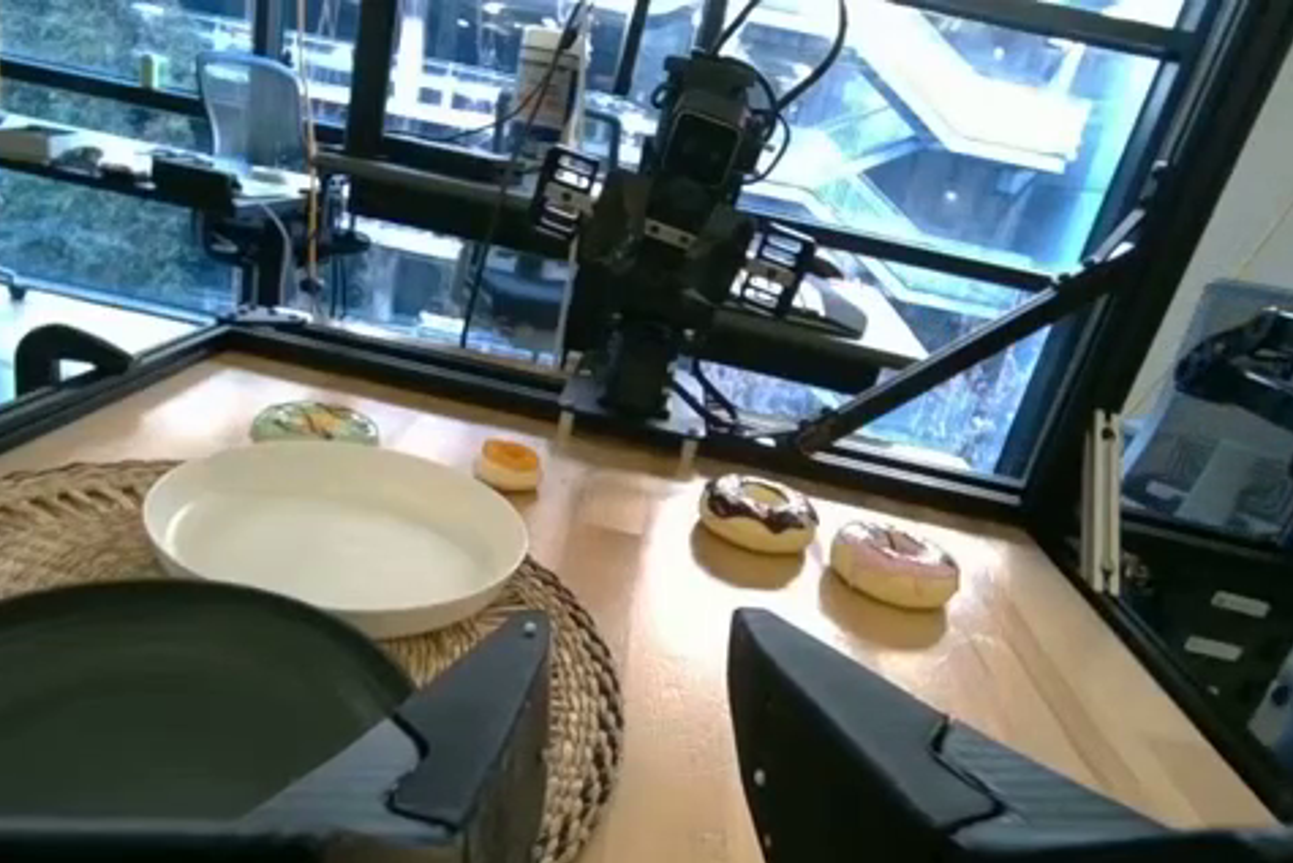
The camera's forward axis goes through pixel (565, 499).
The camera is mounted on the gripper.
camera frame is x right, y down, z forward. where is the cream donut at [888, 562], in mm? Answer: 204, 40, 558
